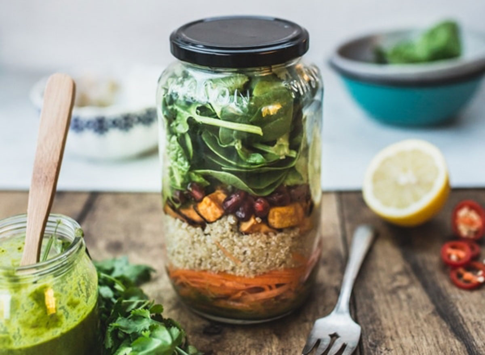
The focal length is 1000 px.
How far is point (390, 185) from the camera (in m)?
0.717
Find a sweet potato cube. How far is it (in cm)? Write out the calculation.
Position in the image: (255, 226)
Edge pixels: (239, 224), (276, 231)
Span in the image = √((276 - 239)² + (231 - 224)²) = 38 px
Actual span ≈ 2.2 cm
Depth = focal length × actual span / span in the image = 1000 × 2.2 / 38 = 57.9 cm
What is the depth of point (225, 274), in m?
0.593
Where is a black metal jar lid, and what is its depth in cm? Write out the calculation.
Position in the image: (239, 41)
Edge pixels: (170, 43), (308, 40)
Span in the image = √((308 - 170)² + (43 - 40)²) = 138 px
Actual span ≈ 7.7 cm
Depth = focal length × actual span / span in the image = 1000 × 7.7 / 138 = 55.8 cm
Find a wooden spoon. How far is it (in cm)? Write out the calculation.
Position in the image: (48, 160)
Edge pixels: (29, 263), (62, 74)
Span in the image = √((62 - 29)² + (263 - 74)²) = 192 px
Actual span ≈ 10.7 cm
Depth = focal length × actual span / span in the image = 1000 × 10.7 / 192 = 55.7 cm
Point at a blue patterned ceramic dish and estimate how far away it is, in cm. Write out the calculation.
Position in the image: (112, 123)
Edge pixels: (39, 110), (155, 122)
Span in the image = √((155 - 39)² + (122 - 110)²) = 117 px
Actual span ≈ 9.6 cm
Depth = focal length × actual span / span in the image = 1000 × 9.6 / 117 = 82.1 cm
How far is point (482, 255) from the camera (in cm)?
68.6
